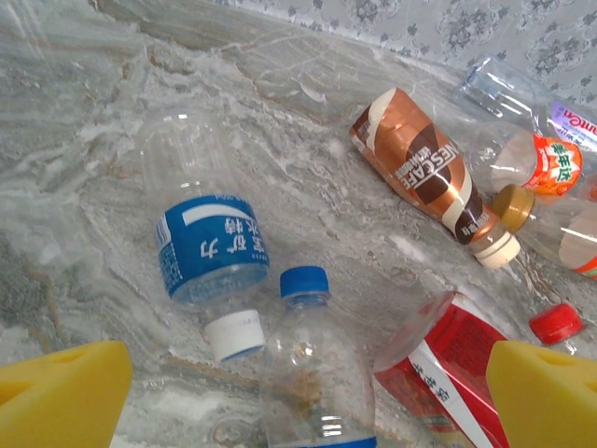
distance camera to the red-labelled bottle located at 448,369 (inches) ... 7.5
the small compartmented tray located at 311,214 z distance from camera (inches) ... not in this picture
camera range to the surface at 328,427 (inches) ... 6.9
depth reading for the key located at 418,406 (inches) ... not visible
more distant: the orange-labelled bottle located at 550,163 or the surface at 456,302 ... orange-labelled bottle located at 550,163
brown-labelled bottle (x, y) ... 424,168
